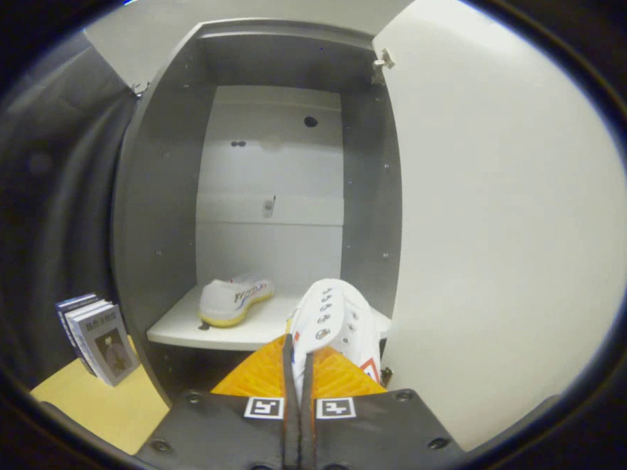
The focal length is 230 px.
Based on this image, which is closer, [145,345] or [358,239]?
[145,345]

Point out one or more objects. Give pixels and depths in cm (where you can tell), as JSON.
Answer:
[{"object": "shelf", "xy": [212, 331], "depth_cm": 24.7}, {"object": "cabinet door", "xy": [508, 213]}, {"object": "worktop", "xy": [102, 403]}]

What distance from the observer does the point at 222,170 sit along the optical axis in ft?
1.594

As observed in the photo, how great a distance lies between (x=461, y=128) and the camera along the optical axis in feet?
0.594

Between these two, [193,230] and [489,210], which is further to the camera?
[193,230]

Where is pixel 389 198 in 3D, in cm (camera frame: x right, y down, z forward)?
(12.0, -6.7, 34.7)

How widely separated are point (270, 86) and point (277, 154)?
25.6 cm

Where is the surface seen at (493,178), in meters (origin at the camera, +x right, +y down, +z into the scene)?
(0.164, -0.060, 0.156)

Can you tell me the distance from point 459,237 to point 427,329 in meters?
0.130

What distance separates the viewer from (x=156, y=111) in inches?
8.08

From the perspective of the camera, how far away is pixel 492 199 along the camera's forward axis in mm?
160

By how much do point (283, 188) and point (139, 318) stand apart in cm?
42.3

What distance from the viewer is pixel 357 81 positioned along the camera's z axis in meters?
0.430

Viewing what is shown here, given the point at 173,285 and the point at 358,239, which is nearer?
the point at 173,285

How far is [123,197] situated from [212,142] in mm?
366

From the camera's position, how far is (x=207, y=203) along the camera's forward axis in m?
0.478

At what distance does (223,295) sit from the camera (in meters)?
0.265

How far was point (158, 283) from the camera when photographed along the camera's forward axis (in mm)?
270
